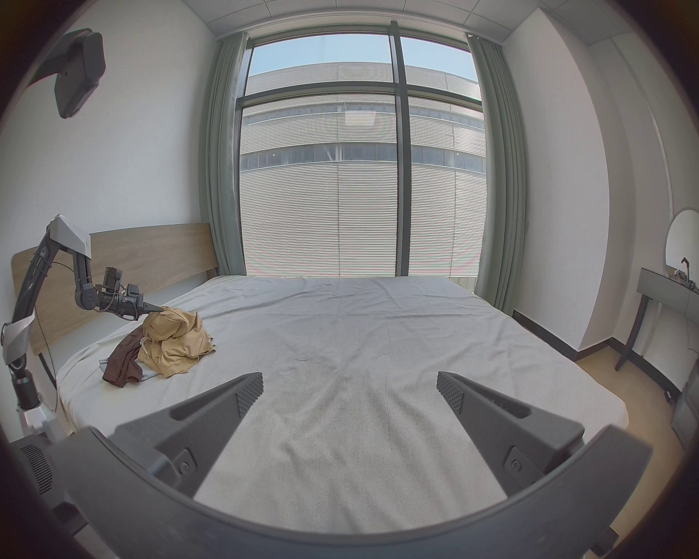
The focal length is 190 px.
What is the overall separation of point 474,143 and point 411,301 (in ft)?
5.001

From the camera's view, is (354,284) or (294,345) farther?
(354,284)

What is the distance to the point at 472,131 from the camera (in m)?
1.204

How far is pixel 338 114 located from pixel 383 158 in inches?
22.03

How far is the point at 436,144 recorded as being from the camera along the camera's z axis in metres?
1.264

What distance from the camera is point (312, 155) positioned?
138.5cm

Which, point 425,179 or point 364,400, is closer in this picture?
point 364,400

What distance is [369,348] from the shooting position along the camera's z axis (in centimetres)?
58.9

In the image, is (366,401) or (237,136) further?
(237,136)

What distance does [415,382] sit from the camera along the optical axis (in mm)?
430

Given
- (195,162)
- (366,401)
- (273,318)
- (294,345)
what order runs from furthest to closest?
(195,162) → (273,318) → (294,345) → (366,401)

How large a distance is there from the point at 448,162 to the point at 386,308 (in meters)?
1.337

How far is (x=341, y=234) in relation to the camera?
1.539 m

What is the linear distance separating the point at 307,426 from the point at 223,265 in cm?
157.4

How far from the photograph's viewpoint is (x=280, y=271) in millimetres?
1603

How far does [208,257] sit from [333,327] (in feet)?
4.390

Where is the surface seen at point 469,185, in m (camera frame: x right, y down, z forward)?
(1.014, -0.790, 1.320)

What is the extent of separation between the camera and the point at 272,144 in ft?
4.449

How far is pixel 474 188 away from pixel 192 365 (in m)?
2.076

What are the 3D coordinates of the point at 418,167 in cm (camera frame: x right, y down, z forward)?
(55.4, -89.7, 131.7)

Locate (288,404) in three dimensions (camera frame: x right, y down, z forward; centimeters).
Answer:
(-14.2, 29.2, 38.3)

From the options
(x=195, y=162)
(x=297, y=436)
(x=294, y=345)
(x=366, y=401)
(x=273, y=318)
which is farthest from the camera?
(x=195, y=162)

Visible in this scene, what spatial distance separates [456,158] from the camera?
1.277 meters
